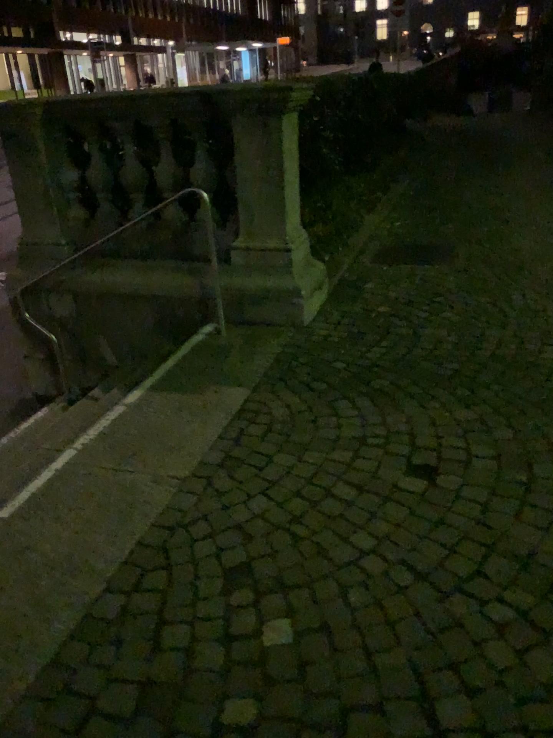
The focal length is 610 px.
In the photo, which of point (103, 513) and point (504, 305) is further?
point (504, 305)

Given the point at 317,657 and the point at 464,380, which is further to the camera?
the point at 464,380

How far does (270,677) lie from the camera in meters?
1.64

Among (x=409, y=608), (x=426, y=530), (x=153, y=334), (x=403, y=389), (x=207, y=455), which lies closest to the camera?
(x=409, y=608)

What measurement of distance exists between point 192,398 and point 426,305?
1851 millimetres

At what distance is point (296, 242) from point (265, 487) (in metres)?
1.98

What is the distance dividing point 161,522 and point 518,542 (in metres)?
1.25

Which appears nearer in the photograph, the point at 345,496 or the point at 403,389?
the point at 345,496

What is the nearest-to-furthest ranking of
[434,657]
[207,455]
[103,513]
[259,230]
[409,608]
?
[434,657]
[409,608]
[103,513]
[207,455]
[259,230]

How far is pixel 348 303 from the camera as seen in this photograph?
14.1ft

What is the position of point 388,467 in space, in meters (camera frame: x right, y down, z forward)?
(0.46, 0.43, 2.48)

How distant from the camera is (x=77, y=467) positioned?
2.62 meters

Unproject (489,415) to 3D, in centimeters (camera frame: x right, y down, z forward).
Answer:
(97, 25, 276)

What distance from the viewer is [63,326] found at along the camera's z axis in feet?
14.9

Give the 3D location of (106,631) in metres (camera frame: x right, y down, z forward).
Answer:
(-0.50, 0.80, 1.80)

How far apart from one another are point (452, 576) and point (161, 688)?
0.92m

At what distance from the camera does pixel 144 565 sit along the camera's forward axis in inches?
80.5

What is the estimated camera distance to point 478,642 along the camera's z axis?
167 centimetres

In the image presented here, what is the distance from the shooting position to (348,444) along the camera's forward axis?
2.66 m

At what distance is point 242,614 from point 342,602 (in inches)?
12.1

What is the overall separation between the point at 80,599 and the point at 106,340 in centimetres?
277

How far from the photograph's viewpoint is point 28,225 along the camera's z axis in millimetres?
4434

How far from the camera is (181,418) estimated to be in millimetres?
2949
